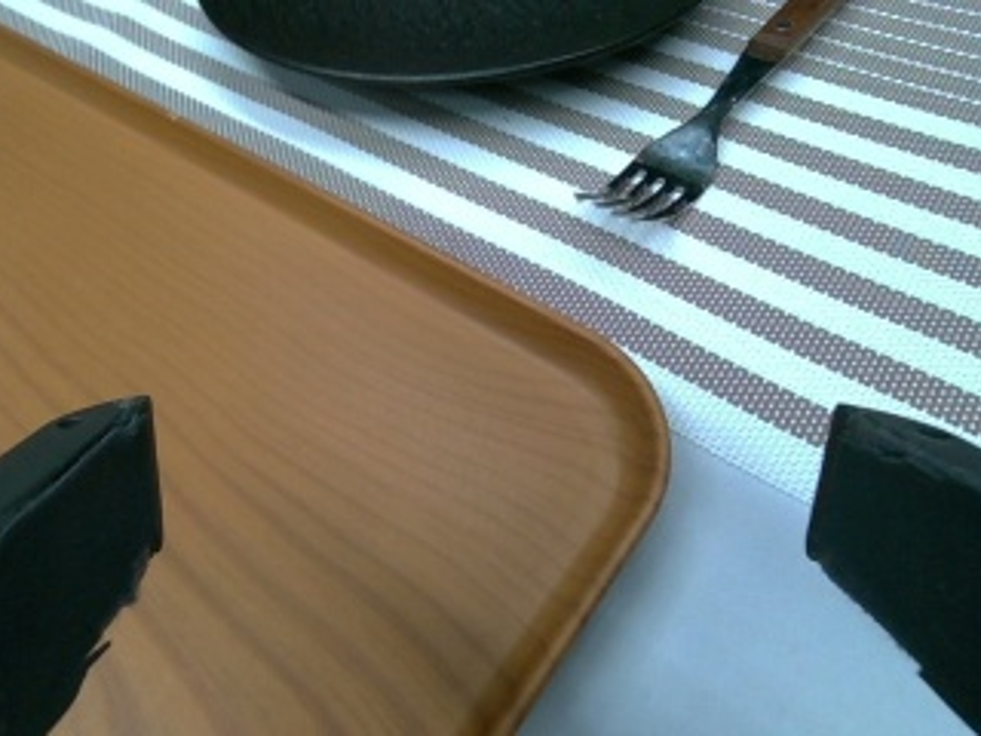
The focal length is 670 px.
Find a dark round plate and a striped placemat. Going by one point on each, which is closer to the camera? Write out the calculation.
Dark round plate: pixel (396, 41), depth ≈ 24.1 cm
Striped placemat: pixel (853, 283), depth ≈ 17.6 cm
Compare the depths: 17.6 < 24.1
Answer: striped placemat
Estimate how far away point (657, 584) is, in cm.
13.7
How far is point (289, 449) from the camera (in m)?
0.159
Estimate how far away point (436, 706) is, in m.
0.124
